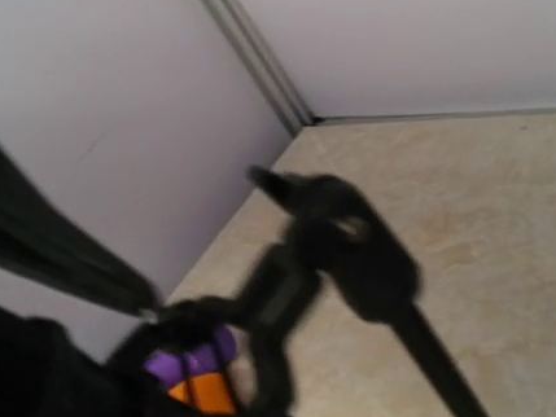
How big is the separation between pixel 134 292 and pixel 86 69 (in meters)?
0.615

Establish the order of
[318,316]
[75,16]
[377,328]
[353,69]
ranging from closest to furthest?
[377,328] → [318,316] → [75,16] → [353,69]

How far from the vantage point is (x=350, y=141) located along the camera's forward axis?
2.638ft

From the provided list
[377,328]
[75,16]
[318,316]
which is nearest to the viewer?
[377,328]

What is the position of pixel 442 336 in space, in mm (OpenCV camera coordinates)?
(129, 101, 509)

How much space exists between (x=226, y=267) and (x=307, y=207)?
1.952 feet

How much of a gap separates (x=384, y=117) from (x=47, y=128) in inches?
16.08

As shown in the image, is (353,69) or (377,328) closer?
(377,328)

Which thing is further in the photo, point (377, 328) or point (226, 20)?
point (226, 20)

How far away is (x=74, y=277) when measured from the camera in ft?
0.598

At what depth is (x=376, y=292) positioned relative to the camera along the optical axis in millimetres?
165

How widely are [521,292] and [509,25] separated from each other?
0.281 metres

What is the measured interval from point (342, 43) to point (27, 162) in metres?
0.391

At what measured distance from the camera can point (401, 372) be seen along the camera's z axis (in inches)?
19.87

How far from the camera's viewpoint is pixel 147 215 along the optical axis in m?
0.794

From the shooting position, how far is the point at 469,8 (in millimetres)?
635

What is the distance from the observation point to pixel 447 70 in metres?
0.714

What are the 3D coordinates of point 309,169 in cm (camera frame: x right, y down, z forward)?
(3.8, -4.8, 80.7)

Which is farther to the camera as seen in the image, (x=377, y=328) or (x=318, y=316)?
(x=318, y=316)

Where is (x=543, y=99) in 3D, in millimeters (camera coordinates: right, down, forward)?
(282, -115, 664)

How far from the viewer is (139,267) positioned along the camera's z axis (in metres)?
0.789

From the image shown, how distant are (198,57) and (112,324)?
1.152 feet

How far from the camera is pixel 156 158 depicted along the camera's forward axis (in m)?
0.799
